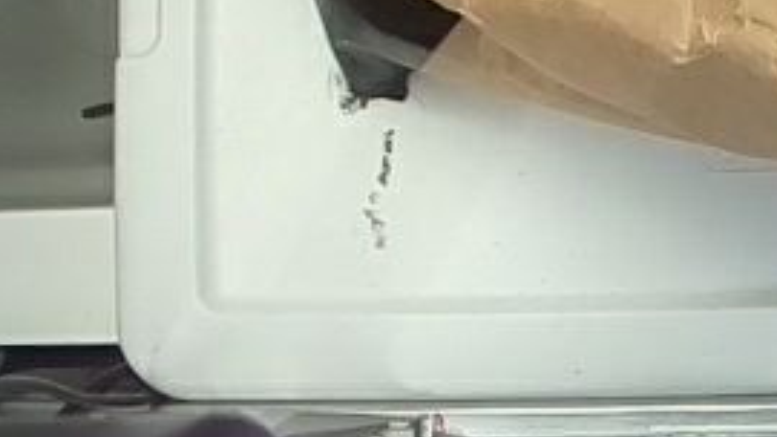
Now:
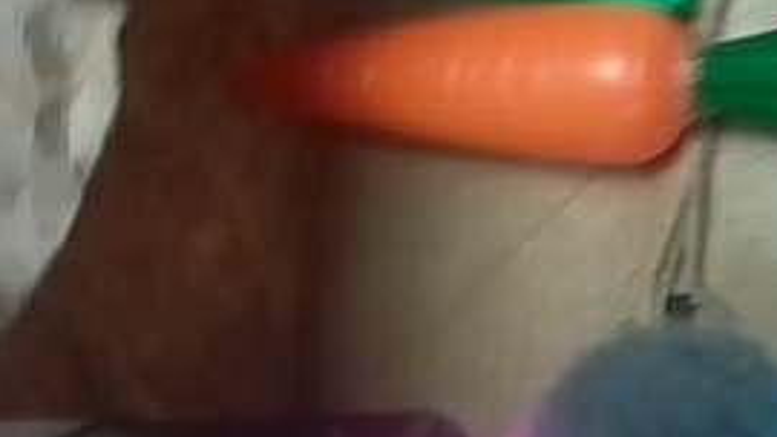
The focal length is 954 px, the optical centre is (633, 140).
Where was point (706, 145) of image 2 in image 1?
out of view
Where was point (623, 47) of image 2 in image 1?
out of view
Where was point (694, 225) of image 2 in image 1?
out of view
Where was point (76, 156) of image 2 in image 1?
out of view
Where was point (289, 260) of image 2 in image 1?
out of view
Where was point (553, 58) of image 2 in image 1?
out of view
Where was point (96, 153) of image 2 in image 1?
out of view
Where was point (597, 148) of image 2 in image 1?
out of view
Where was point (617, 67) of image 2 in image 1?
out of view
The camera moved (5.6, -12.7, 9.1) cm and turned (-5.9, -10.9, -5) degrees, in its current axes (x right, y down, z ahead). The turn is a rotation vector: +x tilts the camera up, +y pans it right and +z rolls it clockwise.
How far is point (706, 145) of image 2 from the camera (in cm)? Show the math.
Same point in image 1: out of view, so can't triangulate
Estimated depth ≈ 18.2 cm
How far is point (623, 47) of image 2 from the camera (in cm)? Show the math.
Same point in image 1: out of view, so can't triangulate
Estimated depth ≈ 16.4 cm
